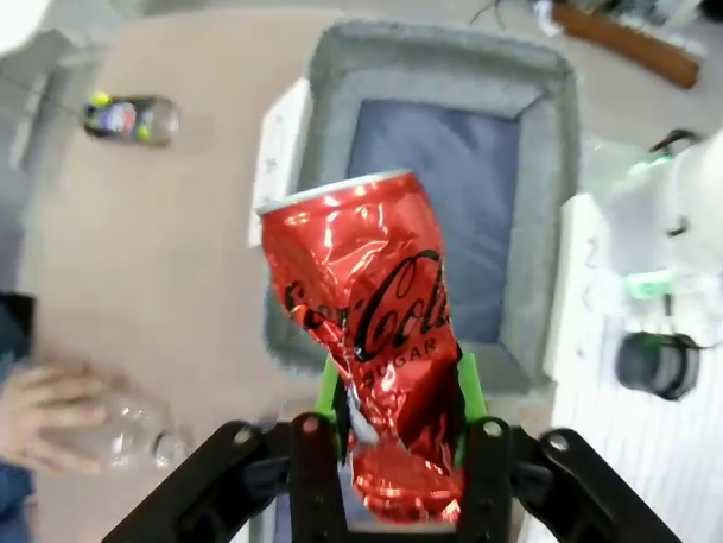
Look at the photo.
**How far does the camera sit from the dark printed can at (131, 115) (inches)? Leave out the unit.**
15.4

**Which sits closer to the camera, the red can at (367, 304) or the basket at (545, 160), in this frame?**
red can

**Is the spot at (16, 93) or the spot at (270, 526) the nearer one?**
spot at (270, 526)

**Estimate the extra distance from the camera to the spot at (170, 323) compared with the spot at (211, 474). Report lengths in inches. Leave out the unit.**
12.6

**How far is the spot at (67, 271) from me, looking through this camera (inches)? Leave out the unit.**
16.9

**Range to the spot at (670, 295) (inches)? Leave out the unit.**
18.3

